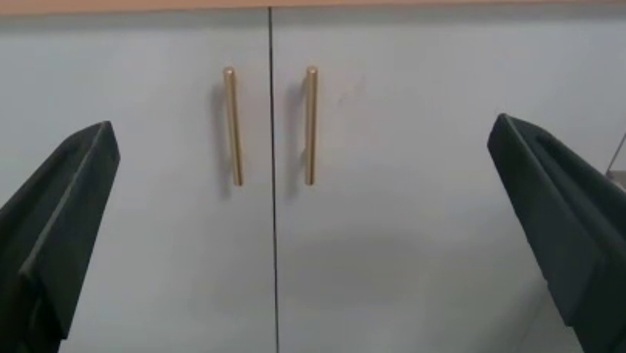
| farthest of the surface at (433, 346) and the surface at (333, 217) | the surface at (433, 346) |
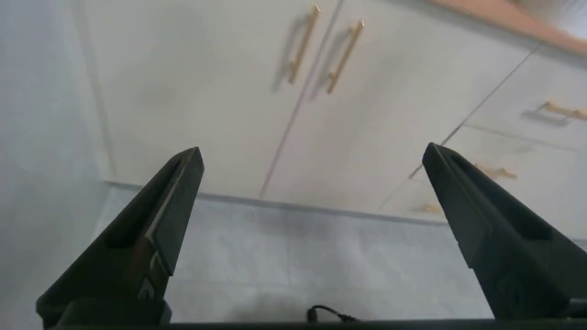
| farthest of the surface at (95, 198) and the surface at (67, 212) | the surface at (95, 198) |
